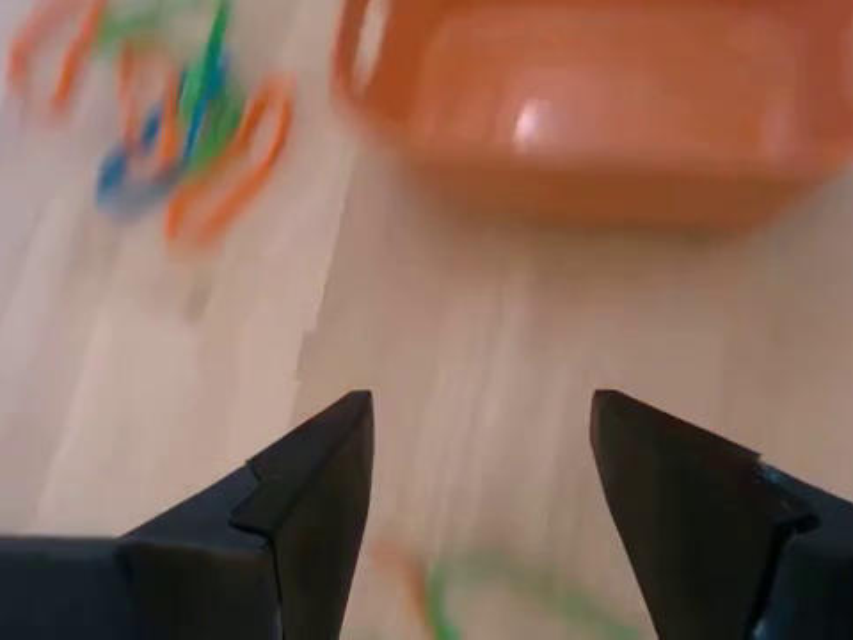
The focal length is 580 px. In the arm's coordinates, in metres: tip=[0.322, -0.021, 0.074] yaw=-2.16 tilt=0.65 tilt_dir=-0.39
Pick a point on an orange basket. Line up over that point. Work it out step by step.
Orange basket: at (663, 114)
Where the gripper would land: (499, 455)
Gap right in the picture ≈ 0.064 m
Gap up in the picture ≈ 0.117 m
Picture right, in the arm's axes = (cos(yaw), sin(yaw)) = (cos(-2.16), sin(-2.16)) = (-0.556, -0.831)
Picture up, in the arm's axes = (-sin(yaw), cos(yaw)) = (0.831, -0.556)
Move = gap right × picture right + gap up × picture up = 0.064 × (-0.556, -0.831) + 0.117 × (0.831, -0.556) = (0.062, -0.118) m
Target = tip + move = (0.322, -0.021) + (0.062, -0.118) = (0.384, -0.139) m
Length of the move = √(0.062² + (-0.118)²) = 0.133 m
Lined up before the move (within 0.02 m)? 0.133 ≥ 0.02, so no
